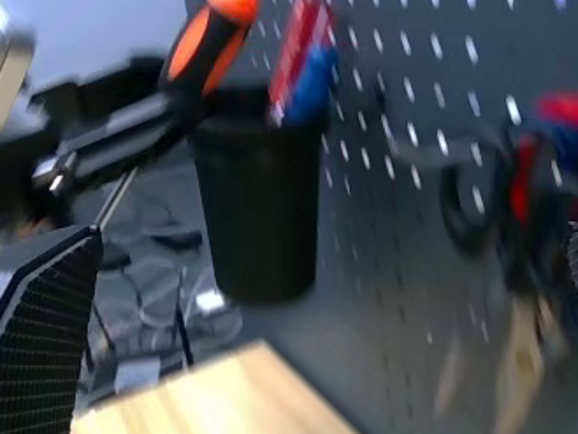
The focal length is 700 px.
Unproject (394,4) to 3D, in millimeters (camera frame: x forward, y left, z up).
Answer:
(337, -52, 105)

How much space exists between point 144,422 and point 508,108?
42.4 centimetres

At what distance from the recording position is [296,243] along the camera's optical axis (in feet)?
1.24

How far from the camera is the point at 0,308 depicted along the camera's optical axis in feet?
0.24

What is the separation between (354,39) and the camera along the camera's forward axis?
376 millimetres

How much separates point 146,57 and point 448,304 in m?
0.21

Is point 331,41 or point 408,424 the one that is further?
point 408,424

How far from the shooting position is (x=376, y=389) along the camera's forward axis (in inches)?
19.68

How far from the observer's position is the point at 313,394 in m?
0.59

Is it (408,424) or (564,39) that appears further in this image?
(408,424)

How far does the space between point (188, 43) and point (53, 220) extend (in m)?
0.10

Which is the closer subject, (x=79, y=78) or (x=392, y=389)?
(x=79, y=78)

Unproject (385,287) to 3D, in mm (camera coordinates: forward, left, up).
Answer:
(438, -61, -44)

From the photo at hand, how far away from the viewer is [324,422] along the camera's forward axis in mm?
558

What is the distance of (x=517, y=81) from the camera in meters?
0.28

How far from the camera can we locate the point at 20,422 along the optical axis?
73mm

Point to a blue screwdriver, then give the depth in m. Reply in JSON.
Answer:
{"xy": [308, 60], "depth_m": 0.353}
